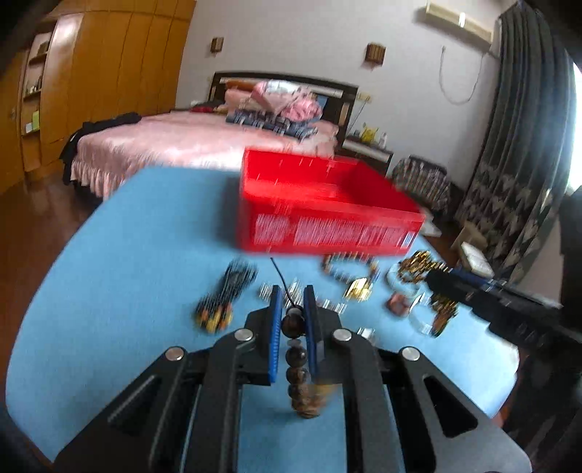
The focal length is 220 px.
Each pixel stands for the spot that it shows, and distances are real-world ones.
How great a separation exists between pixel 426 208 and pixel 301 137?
1498 millimetres

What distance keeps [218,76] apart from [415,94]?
2.47 m

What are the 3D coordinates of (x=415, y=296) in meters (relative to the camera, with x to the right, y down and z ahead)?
(0.146, 0.068, 0.231)

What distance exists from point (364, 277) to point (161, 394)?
0.753ft

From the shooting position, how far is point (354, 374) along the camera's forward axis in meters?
0.06

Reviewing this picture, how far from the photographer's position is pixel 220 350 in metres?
0.07

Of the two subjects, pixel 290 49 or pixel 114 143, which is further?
pixel 290 49

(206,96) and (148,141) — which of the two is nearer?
(148,141)

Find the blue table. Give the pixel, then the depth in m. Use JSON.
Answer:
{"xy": [146, 255], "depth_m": 0.205}

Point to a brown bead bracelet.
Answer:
(297,358)

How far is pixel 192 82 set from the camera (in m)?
2.52

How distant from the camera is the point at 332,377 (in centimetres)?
6.3

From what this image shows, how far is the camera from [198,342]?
14.6 cm

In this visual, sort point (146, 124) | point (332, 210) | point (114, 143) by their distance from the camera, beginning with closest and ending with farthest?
1. point (332, 210)
2. point (114, 143)
3. point (146, 124)

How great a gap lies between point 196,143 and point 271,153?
0.57m

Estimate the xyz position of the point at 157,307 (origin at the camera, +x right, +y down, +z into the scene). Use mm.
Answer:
(-115, 58, 160)

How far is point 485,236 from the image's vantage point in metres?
1.27

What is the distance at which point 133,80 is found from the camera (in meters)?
1.86

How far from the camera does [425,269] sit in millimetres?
151
